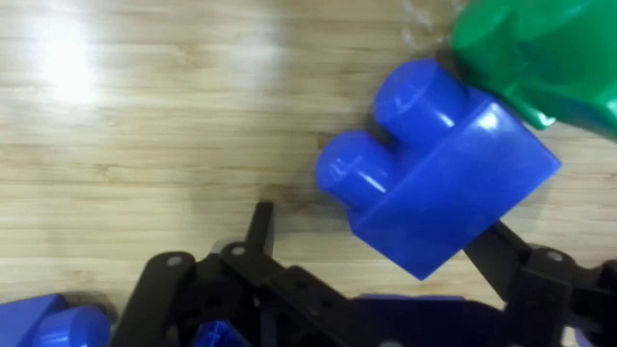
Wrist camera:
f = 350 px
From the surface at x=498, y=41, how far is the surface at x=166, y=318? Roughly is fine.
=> Around 113 mm.
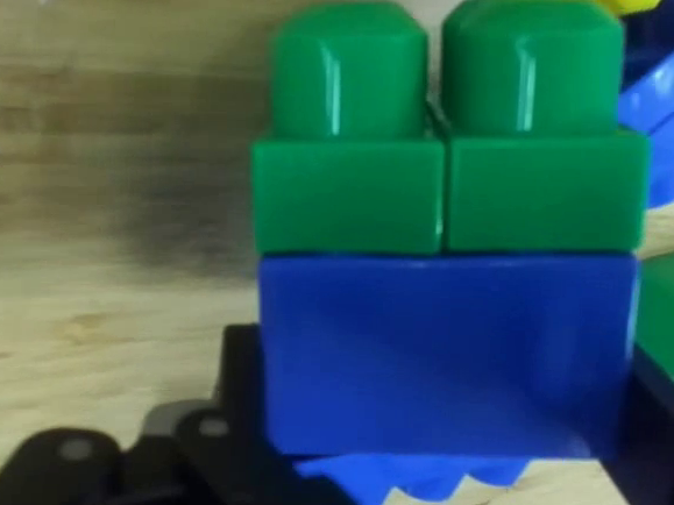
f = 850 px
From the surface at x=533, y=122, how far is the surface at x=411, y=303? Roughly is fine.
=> Around 36 mm.
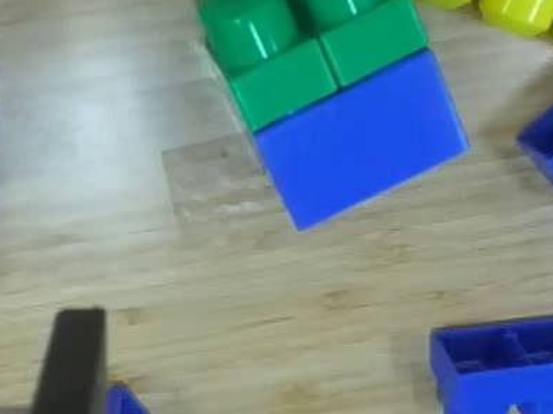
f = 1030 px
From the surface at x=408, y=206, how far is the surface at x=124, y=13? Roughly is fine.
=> Around 137 mm.
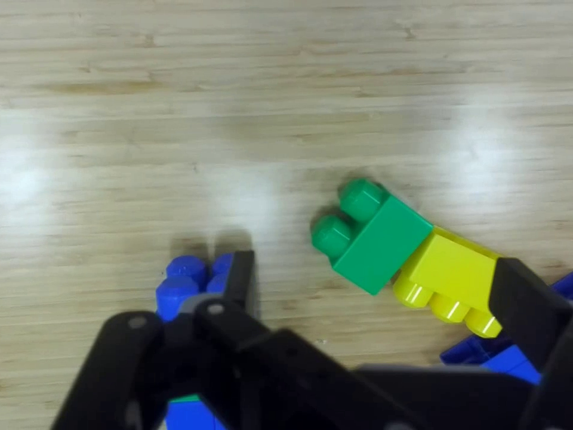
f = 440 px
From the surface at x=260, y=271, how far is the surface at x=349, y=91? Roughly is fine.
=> Around 144 mm.
